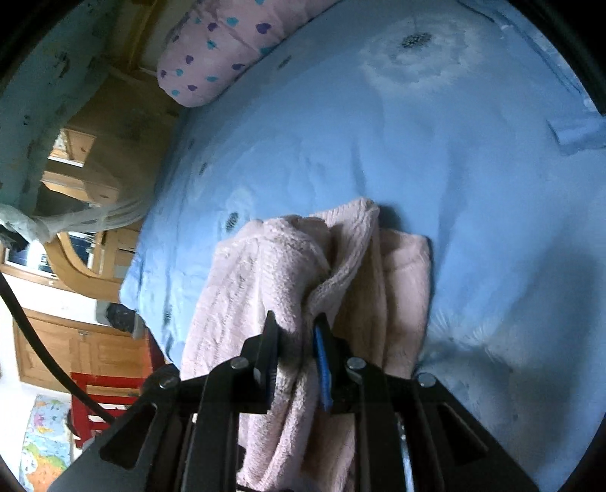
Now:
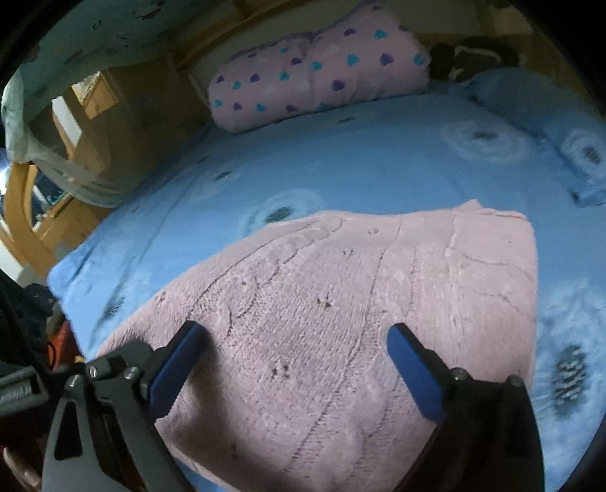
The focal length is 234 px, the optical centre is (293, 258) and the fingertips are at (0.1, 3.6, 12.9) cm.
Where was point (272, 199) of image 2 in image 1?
[229, 201]
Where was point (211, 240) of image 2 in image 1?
[205, 248]
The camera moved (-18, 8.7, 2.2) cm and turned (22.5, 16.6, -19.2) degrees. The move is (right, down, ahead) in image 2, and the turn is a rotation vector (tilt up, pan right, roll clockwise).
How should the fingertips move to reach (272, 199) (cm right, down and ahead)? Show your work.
Same point in image 1: (229, 201)
Lens distortion: small
Without the rotation = (229, 201) rotated by (-22.5, -16.6, 19.2) degrees = (162, 260)
Disparity in x = 162 - 272 = -110 px
Pixels from centre = 162 - 293 = -131 px
Depth = (focal length * move right - pixels from centre * move ahead) / disparity = (234 * (-18) - (-131) * 2.2) / (-110) = (-4212 - (-288.2)) / (-110) = -3923.8 / (-110) = 35.7 cm
Right of the camera ≈ -3.1 cm
Down from the camera ≈ -9.2 cm
Offset = (right, down, depth) - fingertips = (-3.1, -9.2, 35.7) - (0.1, 3.6, 12.9) = (-3.2, -12.8, 22.8) cm
Between the fingers? no
